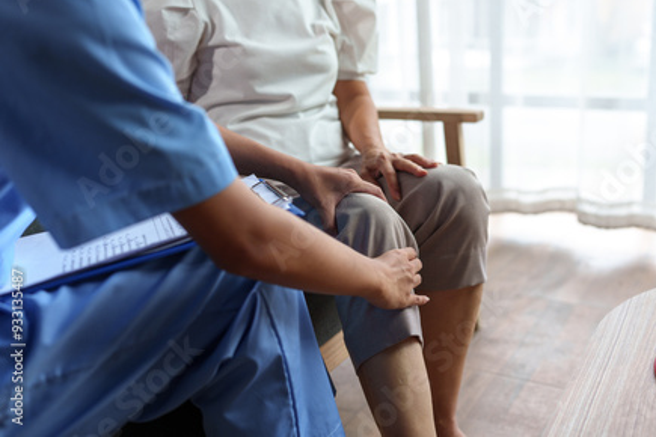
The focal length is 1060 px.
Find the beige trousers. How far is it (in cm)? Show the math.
Pixel: (421, 228)
Edge pixels: (346, 344), (466, 169)
Apparent size = √((466 - 346)² + (344 - 169)²) = 212 px
Physical size ≈ 42.0 cm
Depth = focal length · physical size / apparent size = 1060 · 42.0 / 212 = 210.0 cm
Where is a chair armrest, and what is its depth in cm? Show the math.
Pixel: (447, 122)
Edge pixels: (377, 109), (462, 133)
Apparent size = √((462 - 377)² + (133 - 109)²) = 88 px
Physical size ≈ 20.8 cm
Depth = focal length · physical size / apparent size = 1060 · 20.8 / 88 = 250.5 cm
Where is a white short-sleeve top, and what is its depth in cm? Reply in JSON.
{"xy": [266, 45], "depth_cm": 228.8}
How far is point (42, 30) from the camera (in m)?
1.376
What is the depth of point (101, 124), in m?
1.398
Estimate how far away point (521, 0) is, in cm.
326.2
